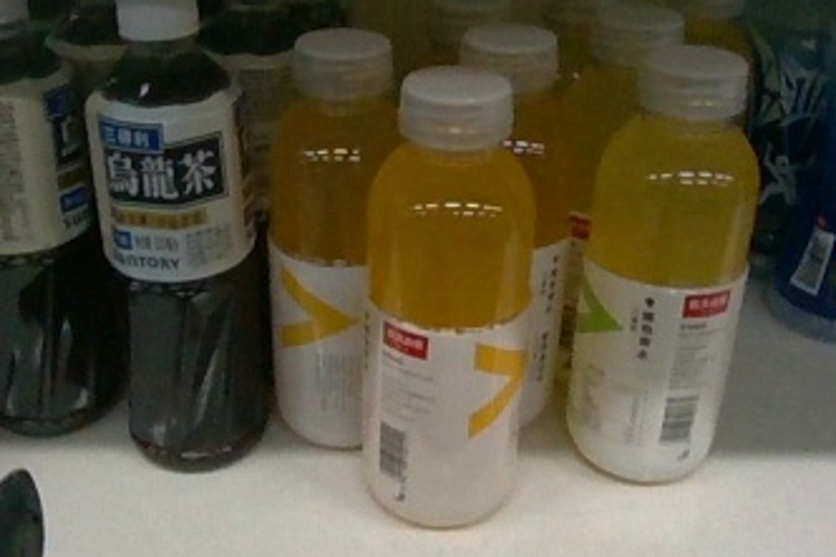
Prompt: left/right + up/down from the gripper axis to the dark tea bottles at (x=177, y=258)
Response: Left by 8.5 centimeters; down by 12.4 centimeters

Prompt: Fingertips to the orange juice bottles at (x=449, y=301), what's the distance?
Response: Roughly 26.6 centimeters

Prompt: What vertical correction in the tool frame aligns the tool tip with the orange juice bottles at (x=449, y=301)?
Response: Down by 12.3 centimeters

